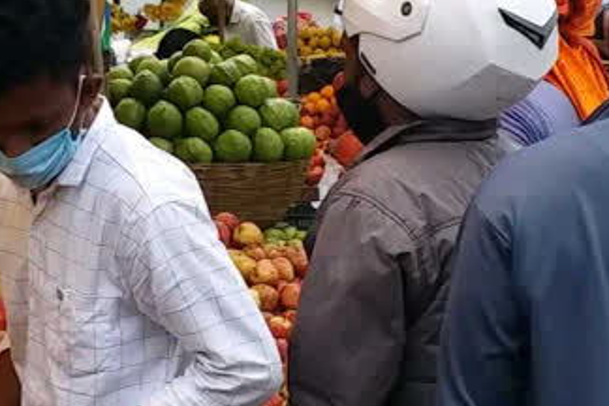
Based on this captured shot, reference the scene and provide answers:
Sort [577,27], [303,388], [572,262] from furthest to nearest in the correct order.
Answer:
[577,27] → [303,388] → [572,262]

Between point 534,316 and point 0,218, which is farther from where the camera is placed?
point 0,218

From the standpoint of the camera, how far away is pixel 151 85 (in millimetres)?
6588

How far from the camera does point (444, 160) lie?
2.93 meters

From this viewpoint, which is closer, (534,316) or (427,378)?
(534,316)

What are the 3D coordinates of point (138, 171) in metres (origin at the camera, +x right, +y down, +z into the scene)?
(-0.29, -0.05, 2.66)

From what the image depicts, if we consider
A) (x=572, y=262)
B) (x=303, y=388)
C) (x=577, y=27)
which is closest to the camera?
(x=572, y=262)

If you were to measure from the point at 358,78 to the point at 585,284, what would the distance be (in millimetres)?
944

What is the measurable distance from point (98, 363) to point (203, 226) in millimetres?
307

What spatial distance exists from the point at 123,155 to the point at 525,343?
2.58ft

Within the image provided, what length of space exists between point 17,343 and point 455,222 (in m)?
0.90

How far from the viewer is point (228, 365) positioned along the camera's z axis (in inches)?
103

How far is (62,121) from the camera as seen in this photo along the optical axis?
259 centimetres

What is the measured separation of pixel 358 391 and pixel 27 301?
2.19ft

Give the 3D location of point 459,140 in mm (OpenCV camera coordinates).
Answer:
(306, -125, 3001)

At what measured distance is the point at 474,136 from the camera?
3.02 meters

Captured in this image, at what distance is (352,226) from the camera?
9.06ft

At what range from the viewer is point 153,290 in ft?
8.61

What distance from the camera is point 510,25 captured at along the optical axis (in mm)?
2963

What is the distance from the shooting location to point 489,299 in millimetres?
2371

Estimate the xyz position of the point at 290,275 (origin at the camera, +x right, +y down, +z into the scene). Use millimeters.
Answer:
(-51, 257, 5371)

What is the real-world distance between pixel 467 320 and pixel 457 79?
2.22 feet

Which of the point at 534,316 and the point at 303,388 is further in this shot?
the point at 303,388
